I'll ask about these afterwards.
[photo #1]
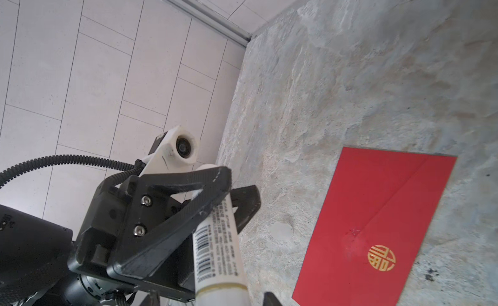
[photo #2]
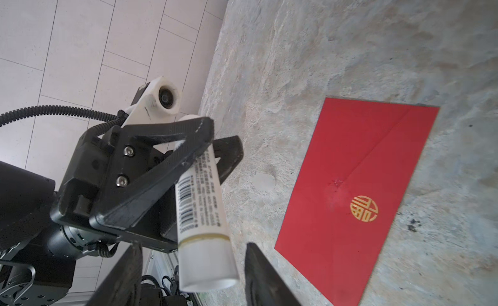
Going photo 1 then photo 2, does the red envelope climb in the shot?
Yes
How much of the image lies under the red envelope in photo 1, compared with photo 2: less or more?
Less
